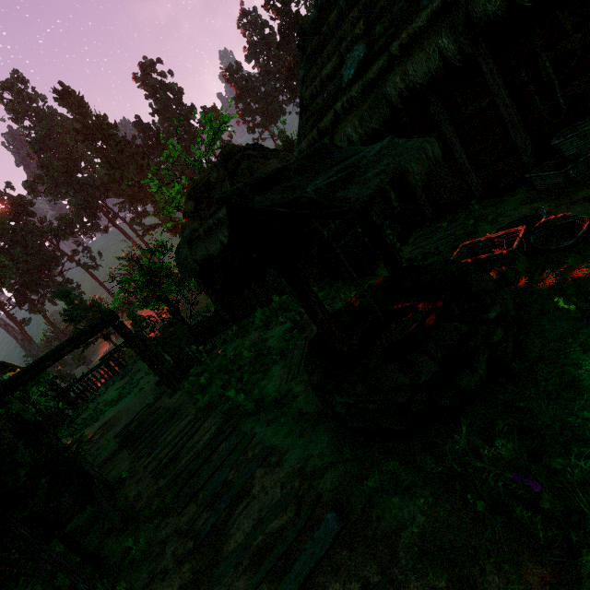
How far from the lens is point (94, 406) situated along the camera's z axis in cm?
1828

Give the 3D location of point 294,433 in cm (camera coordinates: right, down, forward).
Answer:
(-1, 204, 434)

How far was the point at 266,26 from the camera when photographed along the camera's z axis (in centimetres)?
5009

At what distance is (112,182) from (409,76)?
53.2m

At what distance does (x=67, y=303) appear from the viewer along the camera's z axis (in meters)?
28.1

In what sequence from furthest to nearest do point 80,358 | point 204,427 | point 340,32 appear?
point 80,358 > point 340,32 > point 204,427

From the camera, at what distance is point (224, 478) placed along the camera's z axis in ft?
14.5

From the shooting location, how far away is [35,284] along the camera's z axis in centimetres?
4325

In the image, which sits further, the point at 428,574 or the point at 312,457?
the point at 312,457

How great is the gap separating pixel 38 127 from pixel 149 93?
1823 cm

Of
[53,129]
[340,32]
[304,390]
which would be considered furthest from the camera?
[53,129]

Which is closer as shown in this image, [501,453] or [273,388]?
[501,453]

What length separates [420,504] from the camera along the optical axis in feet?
7.93

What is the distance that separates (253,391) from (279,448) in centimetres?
169

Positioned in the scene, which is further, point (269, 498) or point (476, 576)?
point (269, 498)

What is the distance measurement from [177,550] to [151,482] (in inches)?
94.9

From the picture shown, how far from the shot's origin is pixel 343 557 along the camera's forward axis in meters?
2.53

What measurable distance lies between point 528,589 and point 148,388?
14767mm

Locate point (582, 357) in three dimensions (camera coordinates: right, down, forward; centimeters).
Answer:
(252, 55, 259)

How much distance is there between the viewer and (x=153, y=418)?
363 inches

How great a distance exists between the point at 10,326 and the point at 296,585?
230ft

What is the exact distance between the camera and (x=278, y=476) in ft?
12.5

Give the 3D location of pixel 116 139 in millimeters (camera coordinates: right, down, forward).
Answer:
(-27853, -24255, 46062)
